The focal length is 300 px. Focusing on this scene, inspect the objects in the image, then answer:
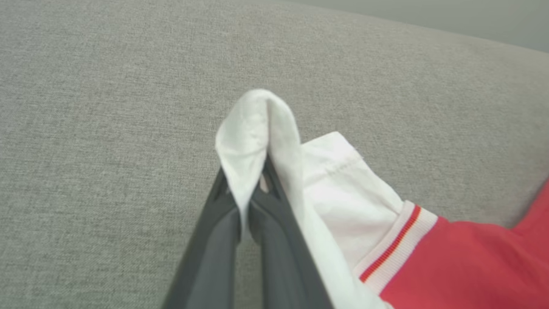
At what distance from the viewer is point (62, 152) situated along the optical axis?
147 mm

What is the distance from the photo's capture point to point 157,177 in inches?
6.07

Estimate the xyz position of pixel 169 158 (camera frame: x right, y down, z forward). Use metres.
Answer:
(-0.060, 0.002, 0.163)

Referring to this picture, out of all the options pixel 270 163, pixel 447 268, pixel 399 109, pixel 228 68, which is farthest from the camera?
pixel 399 109

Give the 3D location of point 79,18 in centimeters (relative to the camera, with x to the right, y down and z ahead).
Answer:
(-16.1, -11.3, 21.8)

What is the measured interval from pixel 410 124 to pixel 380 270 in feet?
0.415

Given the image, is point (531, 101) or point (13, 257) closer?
point (13, 257)

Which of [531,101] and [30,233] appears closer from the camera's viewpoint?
[30,233]

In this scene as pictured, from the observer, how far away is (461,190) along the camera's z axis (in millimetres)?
210

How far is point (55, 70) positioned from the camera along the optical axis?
177mm

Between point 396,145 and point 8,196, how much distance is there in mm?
234

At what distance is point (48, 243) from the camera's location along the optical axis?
122mm

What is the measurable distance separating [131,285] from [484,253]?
17.3 cm

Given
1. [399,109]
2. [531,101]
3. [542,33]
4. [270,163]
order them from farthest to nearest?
[542,33]
[531,101]
[399,109]
[270,163]

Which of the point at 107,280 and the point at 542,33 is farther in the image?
the point at 542,33

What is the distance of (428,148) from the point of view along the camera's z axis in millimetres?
225

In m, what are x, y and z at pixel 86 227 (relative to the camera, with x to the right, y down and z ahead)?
(-0.089, 0.035, 0.130)

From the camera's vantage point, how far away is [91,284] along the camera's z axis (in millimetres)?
120

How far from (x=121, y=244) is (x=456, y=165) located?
0.220 meters

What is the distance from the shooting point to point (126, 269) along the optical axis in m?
0.127

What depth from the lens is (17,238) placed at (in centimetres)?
11.9

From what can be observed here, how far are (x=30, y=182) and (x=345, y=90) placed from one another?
219 millimetres

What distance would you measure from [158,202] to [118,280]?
0.039 m
